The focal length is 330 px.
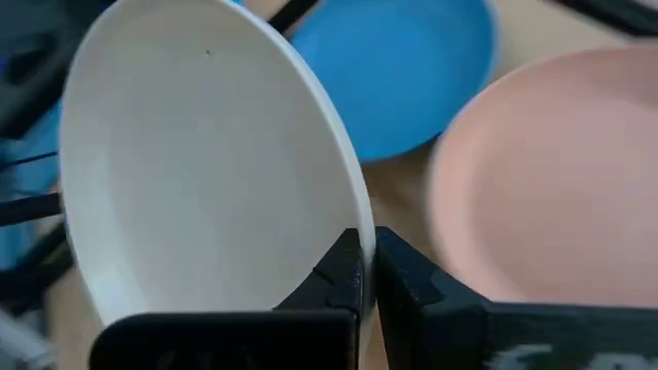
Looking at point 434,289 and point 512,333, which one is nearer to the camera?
point 512,333

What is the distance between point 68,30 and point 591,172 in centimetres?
79.7

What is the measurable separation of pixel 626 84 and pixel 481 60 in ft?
0.313

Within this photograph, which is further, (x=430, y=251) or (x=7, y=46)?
(x=7, y=46)

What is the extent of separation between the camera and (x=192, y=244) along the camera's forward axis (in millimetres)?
159

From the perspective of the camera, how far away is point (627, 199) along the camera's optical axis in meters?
0.191

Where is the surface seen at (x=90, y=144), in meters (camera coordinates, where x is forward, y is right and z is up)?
(0.170, -0.125, 0.021)

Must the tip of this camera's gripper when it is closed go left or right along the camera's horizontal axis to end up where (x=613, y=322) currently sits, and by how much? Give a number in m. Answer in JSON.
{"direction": "right", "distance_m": 0.020}

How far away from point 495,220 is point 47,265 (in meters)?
0.603

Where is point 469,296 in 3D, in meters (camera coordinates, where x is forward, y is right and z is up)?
(0.064, 0.026, -0.021)

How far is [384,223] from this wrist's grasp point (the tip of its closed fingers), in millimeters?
213

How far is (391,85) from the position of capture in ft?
0.999

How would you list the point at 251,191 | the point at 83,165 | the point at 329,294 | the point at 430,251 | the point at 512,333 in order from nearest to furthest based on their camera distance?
the point at 512,333 < the point at 329,294 < the point at 251,191 < the point at 83,165 < the point at 430,251

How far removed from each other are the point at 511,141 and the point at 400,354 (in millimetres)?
193

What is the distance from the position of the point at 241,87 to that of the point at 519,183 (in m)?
0.183

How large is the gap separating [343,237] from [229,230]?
0.232 ft

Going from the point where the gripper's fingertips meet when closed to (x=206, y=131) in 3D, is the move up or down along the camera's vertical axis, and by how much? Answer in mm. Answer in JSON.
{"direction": "up", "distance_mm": 42}

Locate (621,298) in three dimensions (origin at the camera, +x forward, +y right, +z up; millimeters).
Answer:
(178, 154, -61)

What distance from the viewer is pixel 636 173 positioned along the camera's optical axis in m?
0.193

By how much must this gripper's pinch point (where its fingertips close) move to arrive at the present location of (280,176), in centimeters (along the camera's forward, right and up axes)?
(1.6, -3.1, 2.2)

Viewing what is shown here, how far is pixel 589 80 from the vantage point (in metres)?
0.209

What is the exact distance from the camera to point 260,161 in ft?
0.424

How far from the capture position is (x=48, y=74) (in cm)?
59.8

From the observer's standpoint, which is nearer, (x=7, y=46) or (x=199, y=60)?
(x=199, y=60)

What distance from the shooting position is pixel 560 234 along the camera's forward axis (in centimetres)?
19.9

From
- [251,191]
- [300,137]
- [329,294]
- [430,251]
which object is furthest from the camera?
[430,251]

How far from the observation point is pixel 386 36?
1.056 ft
